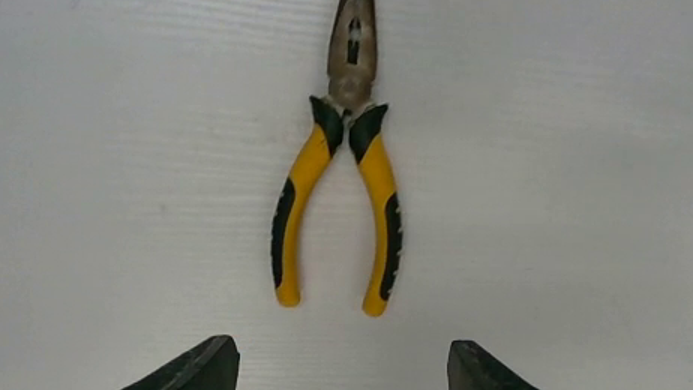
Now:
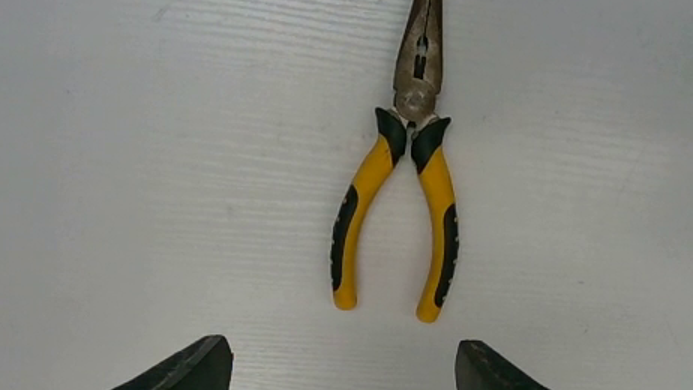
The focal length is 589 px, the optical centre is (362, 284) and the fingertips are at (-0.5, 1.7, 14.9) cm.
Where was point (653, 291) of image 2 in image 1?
[601, 272]
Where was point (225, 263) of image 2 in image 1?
[162, 263]
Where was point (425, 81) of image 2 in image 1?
[359, 67]
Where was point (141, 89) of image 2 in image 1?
[61, 83]
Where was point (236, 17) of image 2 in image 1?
[157, 3]
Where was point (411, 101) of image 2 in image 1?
[346, 87]
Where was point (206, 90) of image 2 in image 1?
[130, 82]
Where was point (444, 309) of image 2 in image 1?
[391, 302]
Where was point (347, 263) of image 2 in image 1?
[287, 258]
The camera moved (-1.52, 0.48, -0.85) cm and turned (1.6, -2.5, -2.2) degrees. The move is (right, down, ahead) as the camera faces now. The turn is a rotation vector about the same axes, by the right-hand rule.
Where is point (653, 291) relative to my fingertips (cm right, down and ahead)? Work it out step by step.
Match in image 1: (601, 272)
Lens distortion: small
Corrected for the turn = (601, 272) rotated by (-1.6, 2.5, 2.2) degrees = (631, 298)
Parallax in x = 631 - 653 = -22 px
Pixels from centre = 631 - 362 = 269 px
Depth = (focal length × move right - pixels from centre × move ahead) / parallax = (589 × (-1.52) - 269 × (-0.85)) / (-22) = (-895.28 - (-228.65)) / (-22) = -666.63 / (-22) = 30.3 cm
Right of the camera = (x - centre x) × depth / focal length = (653 - 362) × 30.3 / 589 = 15.0 cm
Down from the camera = (y - centre y) × depth / focal length = (291 - 284) × 30.3 / 589 = 0.4 cm
Offset = (right, down, depth) - fingertips = (15.0, 0.4, 30.3) - (-0.5, 1.7, 14.9) = (15.5, -1.3, 15.4) cm
Would the fingertips close on that exact spot? no
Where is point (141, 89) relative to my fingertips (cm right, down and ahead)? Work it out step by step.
Match in image 1: (61, 83)
Lens distortion: too large to triangulate
Estimated depth ≈ 27.3 cm
Right of the camera ≈ -10.4 cm
Down from the camera ≈ -9.1 cm
Offset = (right, down, depth) - fingertips = (-10.4, -9.1, 27.3) - (-0.5, 1.7, 14.9) = (-9.9, -10.8, 12.4) cm
Would the fingertips close on that exact spot? no
